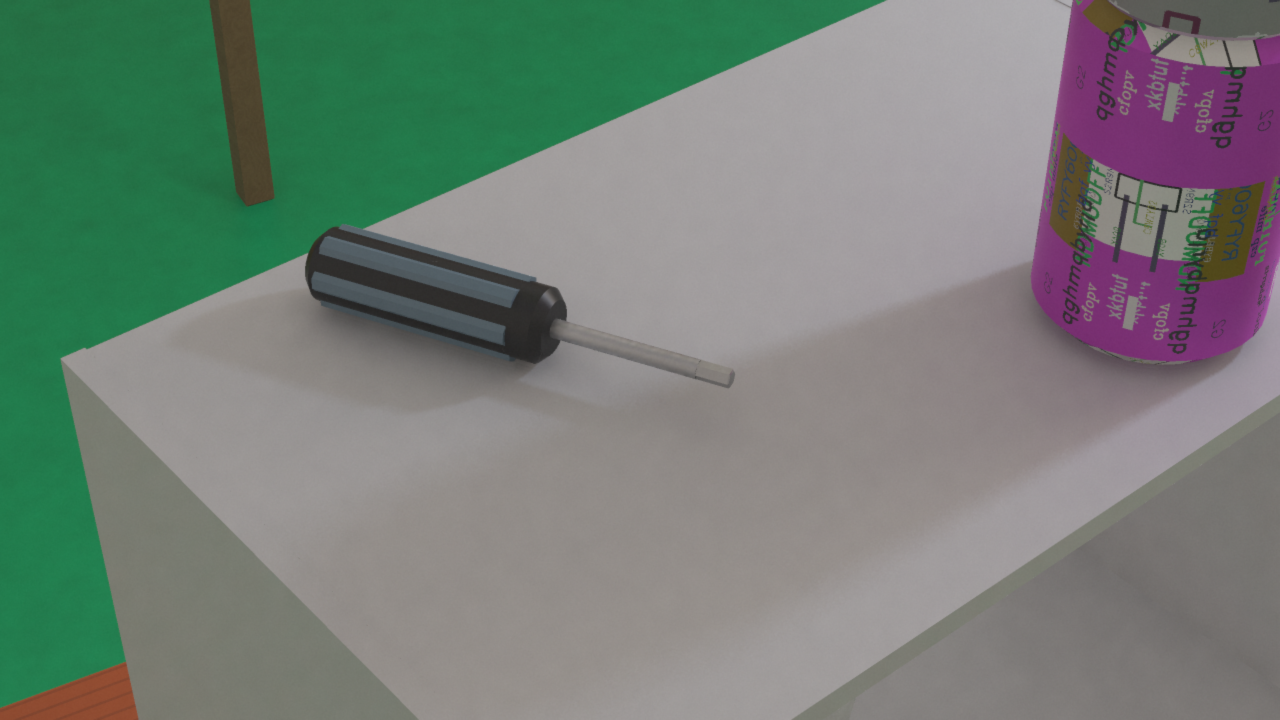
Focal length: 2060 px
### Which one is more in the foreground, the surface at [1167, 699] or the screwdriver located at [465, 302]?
The screwdriver located at [465, 302].

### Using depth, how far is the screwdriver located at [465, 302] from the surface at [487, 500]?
0.066 m.

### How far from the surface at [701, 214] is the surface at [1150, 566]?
0.308 m.

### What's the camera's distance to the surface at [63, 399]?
2.710 m.

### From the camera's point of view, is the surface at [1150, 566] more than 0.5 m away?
Yes.

